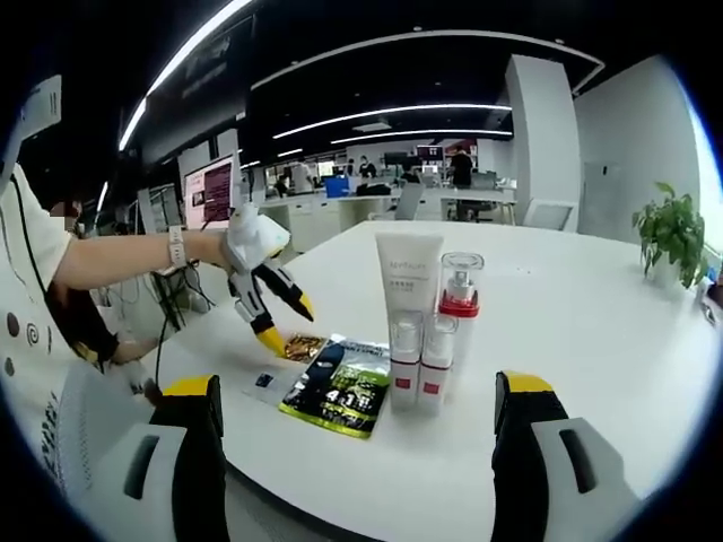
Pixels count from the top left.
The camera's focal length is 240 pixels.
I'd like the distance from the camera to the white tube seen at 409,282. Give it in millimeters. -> Maybe 210 mm.
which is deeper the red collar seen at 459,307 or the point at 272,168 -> Farther: the point at 272,168
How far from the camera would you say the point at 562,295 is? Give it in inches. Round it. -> About 15 in from the camera.
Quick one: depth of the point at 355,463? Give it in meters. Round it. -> Maybe 0.18 m.
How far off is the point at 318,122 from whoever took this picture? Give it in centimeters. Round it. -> Approximately 429 cm.
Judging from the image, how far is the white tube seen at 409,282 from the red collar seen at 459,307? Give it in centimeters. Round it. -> Around 5 cm, point to point.
